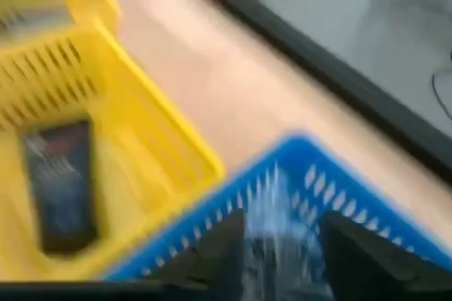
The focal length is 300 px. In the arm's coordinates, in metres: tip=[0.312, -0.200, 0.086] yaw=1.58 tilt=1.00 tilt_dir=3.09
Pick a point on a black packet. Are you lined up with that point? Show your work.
Black packet: pixel (60, 187)
Where the gripper would land if it went straight down: (256, 291)
Offset right in the picture: about -0.134 m
Offset up in the picture: about 0.061 m
Picture right, in the arm's axes = (cos(yaw), sin(yaw)) = (cos(1.58), sin(1.58)) = (-0.009, 1.000)
Picture up, in the arm's axes = (-sin(yaw), cos(yaw)) = (-1.000, -0.009)
Move = offset right * picture right + offset up * picture up = -0.134 * (-0.009, 1.000) + 0.061 * (-1.000, -0.009) = (-0.060, -0.135) m
Goal = tip + move = (0.312, -0.200) + (-0.060, -0.135) = (0.252, -0.335) m
Length of the move = sqrt((-0.060)^2 + (-0.135)^2) = 0.148 m
Lined up (within 0.02 m)? 0.148 >= 0.02, so no
